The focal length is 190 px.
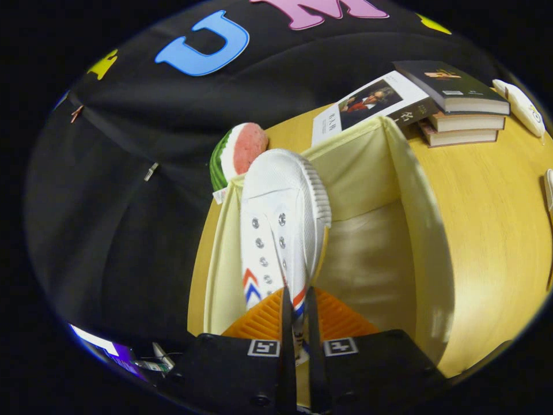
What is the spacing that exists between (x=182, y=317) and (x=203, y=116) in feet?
3.683

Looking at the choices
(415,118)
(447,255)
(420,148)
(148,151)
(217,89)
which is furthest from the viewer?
(148,151)

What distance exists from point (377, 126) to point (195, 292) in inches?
25.43

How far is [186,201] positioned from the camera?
1.010 metres

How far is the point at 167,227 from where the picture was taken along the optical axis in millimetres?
896

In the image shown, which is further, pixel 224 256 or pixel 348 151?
pixel 224 256

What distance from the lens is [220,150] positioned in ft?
1.490

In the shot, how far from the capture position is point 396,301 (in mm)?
182

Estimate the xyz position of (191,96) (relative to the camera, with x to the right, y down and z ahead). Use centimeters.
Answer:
(-35.4, -50.2, 56.8)

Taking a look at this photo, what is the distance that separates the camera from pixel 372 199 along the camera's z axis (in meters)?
0.242

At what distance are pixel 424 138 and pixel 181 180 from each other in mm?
1097

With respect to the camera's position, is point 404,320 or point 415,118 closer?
point 404,320

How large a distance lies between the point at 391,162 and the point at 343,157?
0.185ft

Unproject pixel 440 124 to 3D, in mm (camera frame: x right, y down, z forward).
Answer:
(248, -157, 182)

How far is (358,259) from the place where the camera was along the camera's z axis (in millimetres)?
252

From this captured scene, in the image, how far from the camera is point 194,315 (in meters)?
0.466

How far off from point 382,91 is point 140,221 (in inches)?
42.82

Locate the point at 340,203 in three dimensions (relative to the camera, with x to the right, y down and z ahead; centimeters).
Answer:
(8.9, -0.7, 25.3)

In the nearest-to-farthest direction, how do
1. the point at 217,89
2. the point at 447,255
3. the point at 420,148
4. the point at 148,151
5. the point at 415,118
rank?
the point at 447,255 < the point at 415,118 < the point at 420,148 < the point at 217,89 < the point at 148,151

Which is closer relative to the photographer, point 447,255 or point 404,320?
point 447,255

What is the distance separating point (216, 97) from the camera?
1.901 ft

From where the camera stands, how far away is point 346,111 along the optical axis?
1.047 ft

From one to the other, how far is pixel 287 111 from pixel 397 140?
62.0 centimetres
